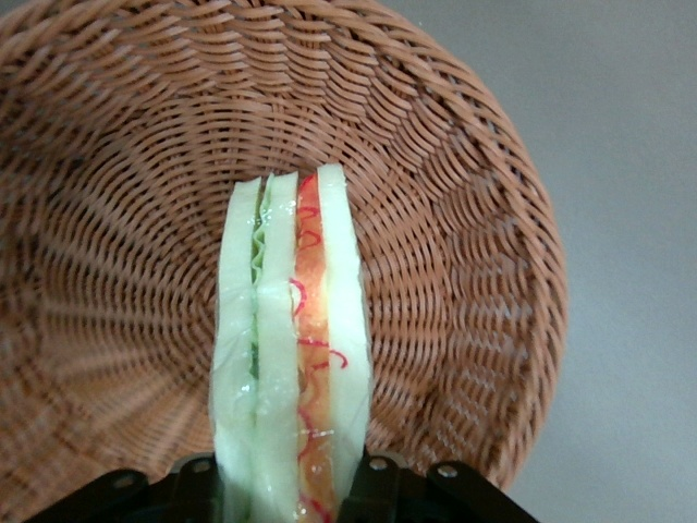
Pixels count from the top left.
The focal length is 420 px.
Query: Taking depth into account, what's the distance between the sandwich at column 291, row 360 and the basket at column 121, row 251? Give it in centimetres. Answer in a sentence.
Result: The straight-line distance between the sandwich at column 291, row 360 and the basket at column 121, row 251 is 14 centimetres.
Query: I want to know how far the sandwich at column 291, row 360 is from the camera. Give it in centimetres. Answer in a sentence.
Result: The distance between the lens and the sandwich at column 291, row 360 is 12 centimetres.
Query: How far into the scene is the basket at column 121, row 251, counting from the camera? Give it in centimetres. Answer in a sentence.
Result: In camera coordinates, the basket at column 121, row 251 has a depth of 21 centimetres.
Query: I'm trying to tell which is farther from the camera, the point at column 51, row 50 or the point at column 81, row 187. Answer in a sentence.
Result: Between the point at column 51, row 50 and the point at column 81, row 187, the object deeper in the scene is the point at column 81, row 187.
